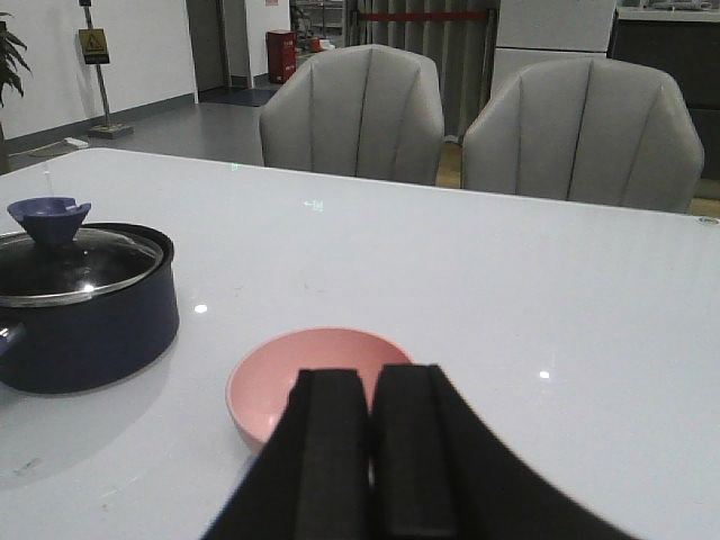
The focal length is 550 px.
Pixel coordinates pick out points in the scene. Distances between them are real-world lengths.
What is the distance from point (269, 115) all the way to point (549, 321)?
1021 mm

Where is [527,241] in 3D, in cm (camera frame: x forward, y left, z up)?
(74.7, -22.9, 2.1)

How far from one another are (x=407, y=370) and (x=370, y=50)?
1445mm

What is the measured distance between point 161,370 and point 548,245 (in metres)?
0.502

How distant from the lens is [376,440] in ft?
0.304

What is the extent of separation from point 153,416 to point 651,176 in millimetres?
1090

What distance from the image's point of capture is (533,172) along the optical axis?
128.9cm

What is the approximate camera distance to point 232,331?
54.7 cm

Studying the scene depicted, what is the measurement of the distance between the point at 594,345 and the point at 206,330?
0.375m

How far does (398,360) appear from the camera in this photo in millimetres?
428

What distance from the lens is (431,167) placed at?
1.305 metres

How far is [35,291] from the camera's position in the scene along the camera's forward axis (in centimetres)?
42.1

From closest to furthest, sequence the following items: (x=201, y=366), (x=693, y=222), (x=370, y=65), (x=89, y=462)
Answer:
(x=89, y=462) < (x=201, y=366) < (x=693, y=222) < (x=370, y=65)

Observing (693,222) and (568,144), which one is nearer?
(693,222)

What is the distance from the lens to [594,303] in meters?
0.602

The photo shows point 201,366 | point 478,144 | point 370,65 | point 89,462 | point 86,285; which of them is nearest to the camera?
point 89,462

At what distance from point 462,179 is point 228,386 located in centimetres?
98.7

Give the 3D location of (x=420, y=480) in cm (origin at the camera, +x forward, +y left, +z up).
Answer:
(8.0, -0.9, -3.2)

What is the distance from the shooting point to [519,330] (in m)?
0.554

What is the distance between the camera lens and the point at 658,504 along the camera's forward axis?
368mm

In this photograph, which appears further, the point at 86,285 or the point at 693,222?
the point at 693,222

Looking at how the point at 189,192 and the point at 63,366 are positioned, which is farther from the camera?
the point at 189,192

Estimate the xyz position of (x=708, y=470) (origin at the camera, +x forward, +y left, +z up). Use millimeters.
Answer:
(394, -248, -151)
